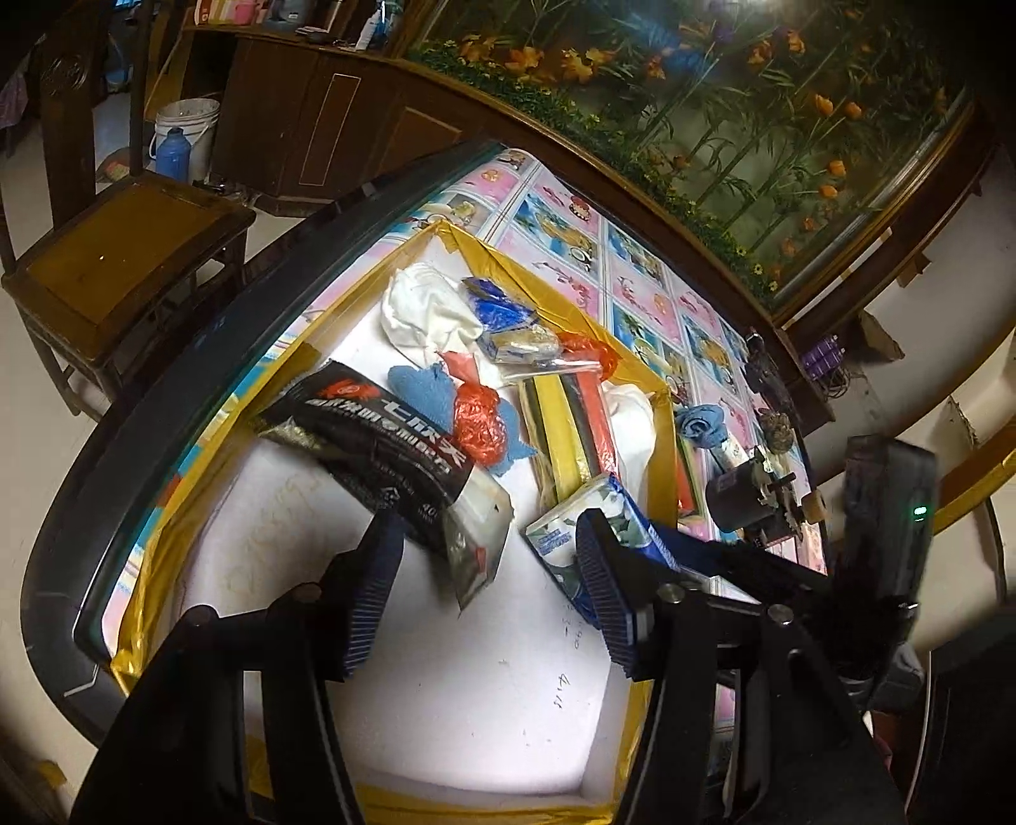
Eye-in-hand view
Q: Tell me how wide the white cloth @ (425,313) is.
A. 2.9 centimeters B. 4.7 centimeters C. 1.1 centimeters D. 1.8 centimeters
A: B
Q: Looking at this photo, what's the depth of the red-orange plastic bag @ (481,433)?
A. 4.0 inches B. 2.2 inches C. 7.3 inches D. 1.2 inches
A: C
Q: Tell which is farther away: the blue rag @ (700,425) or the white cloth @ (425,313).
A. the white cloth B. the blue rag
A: B
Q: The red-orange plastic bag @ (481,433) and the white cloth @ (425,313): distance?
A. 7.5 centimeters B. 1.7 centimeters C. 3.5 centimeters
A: A
